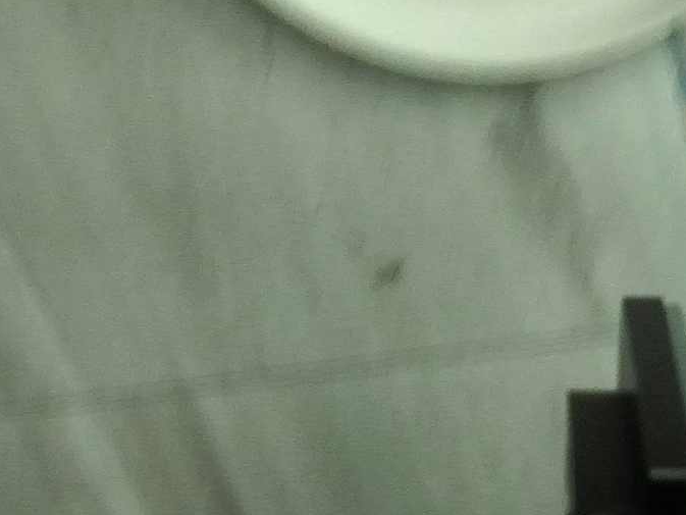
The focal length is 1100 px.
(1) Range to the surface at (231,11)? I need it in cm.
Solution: 42.1 cm
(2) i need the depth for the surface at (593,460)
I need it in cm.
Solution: 12.0 cm
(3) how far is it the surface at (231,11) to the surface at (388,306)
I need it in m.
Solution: 0.124 m
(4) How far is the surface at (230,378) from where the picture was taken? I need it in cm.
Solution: 49.9 cm
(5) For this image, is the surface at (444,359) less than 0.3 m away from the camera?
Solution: Nope
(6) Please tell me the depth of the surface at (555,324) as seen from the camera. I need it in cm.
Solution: 41.2 cm
